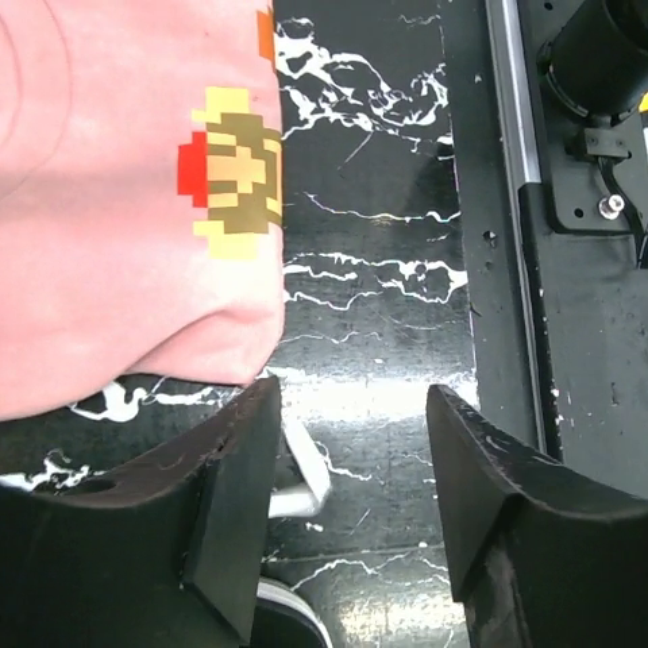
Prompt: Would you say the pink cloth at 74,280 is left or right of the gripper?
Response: left

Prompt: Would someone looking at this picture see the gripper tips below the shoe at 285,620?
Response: no

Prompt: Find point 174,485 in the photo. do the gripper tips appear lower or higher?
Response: higher

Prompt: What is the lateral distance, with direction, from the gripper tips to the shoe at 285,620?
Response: left: 2.9 cm

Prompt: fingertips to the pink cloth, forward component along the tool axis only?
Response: 7.9 cm

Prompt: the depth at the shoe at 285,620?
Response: 20.8 cm

